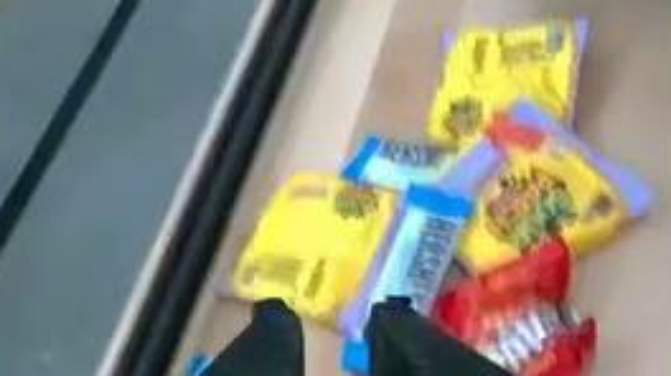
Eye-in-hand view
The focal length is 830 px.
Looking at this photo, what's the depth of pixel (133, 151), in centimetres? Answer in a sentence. Seen from the camera, pixel (133, 151) lies at a depth of 174.7 centimetres.
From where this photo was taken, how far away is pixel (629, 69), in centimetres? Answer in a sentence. Pixel (629, 69) lies at roughly 42.9 centimetres from the camera.
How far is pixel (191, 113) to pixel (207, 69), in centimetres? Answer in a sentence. Measured in 3D, the distance from pixel (191, 113) to pixel (207, 69) is 12.3 centimetres.
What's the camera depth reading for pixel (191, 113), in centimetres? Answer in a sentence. The estimated depth of pixel (191, 113) from the camera is 175.9 centimetres.
